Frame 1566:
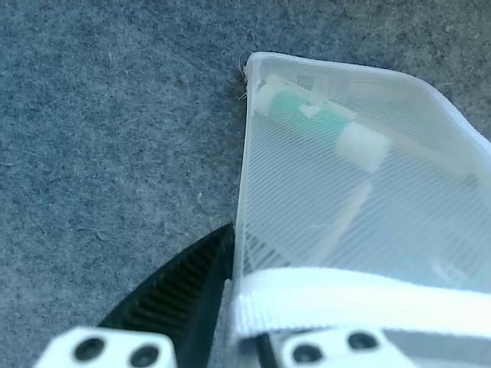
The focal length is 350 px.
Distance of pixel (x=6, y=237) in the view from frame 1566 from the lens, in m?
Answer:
Roughly 0.257 m
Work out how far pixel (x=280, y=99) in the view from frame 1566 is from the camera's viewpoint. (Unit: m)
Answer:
Roughly 0.253 m
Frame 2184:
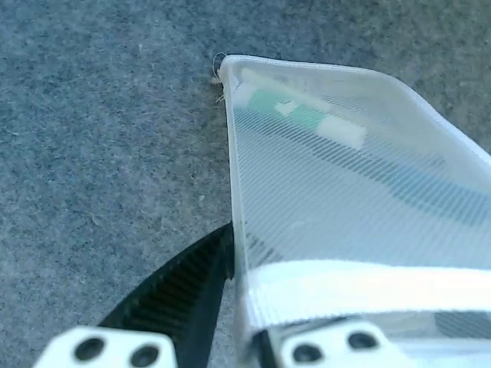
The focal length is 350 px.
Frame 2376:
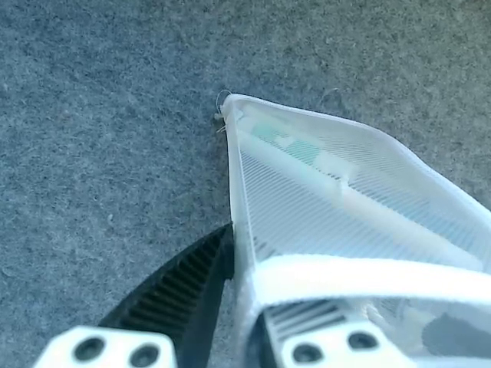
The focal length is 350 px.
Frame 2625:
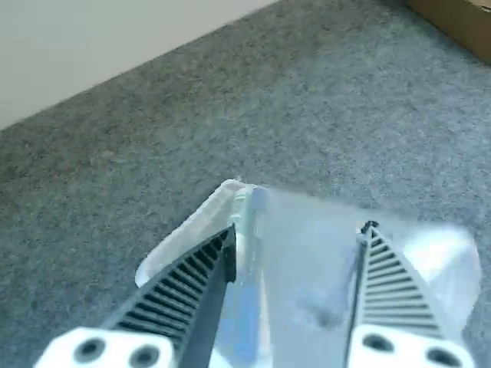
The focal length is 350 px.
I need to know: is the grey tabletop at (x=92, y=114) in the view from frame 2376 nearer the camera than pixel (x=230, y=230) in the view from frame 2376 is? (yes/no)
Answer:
No
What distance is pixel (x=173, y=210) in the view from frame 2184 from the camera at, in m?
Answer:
Roughly 0.269 m
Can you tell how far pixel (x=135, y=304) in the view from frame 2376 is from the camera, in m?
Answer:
Roughly 0.089 m
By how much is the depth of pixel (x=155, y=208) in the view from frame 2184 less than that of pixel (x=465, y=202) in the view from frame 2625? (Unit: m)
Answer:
0.069 m
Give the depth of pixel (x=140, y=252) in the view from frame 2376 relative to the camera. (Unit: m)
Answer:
Roughly 0.263 m
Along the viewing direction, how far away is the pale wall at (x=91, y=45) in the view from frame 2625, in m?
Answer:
Roughly 0.386 m
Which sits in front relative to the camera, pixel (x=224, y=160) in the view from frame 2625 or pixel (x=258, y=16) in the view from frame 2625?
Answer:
Pixel (x=224, y=160) in the view from frame 2625
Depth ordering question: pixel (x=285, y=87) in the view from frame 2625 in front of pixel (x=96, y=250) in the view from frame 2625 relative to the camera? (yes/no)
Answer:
No
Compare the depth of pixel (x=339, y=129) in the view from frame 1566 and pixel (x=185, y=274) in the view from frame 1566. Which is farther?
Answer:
Pixel (x=339, y=129) in the view from frame 1566
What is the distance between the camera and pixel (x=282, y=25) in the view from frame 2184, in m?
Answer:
Roughly 0.268 m
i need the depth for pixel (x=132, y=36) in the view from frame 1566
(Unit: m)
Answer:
Roughly 0.245 m
